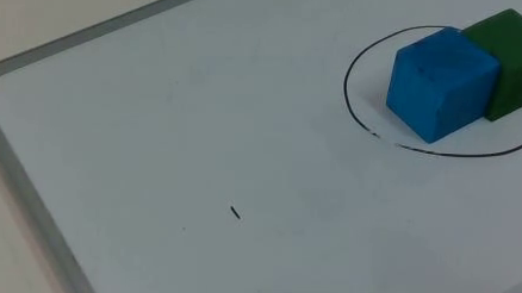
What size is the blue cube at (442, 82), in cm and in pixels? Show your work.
Physical span ≈ 7.6 cm
Edge pixels: (403, 47), (480, 117)
Apparent span = √((480 - 403)² + (117 - 47)²) = 104 px
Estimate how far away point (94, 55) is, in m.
0.602
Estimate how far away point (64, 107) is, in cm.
56.3
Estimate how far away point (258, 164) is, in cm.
51.1
